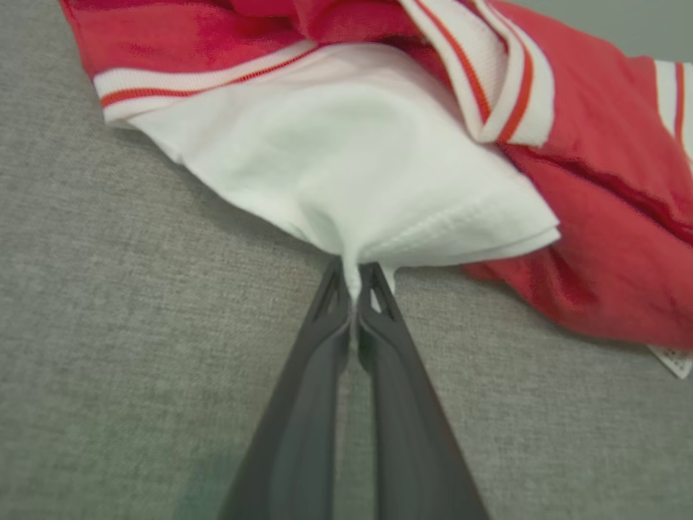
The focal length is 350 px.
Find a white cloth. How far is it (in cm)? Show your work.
Pixel: (357, 181)
Edge pixels: (294, 236), (417, 85)
Size in the image = √((417 - 294)² + (236 - 85)²) = 195 px
Real size ≈ 5.3 cm
Distance = focal length · real size / size in the image = 350 · 5.3 / 195 = 9.5 cm
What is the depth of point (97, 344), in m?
0.085
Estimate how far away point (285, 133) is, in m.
0.092
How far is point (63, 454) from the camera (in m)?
0.074
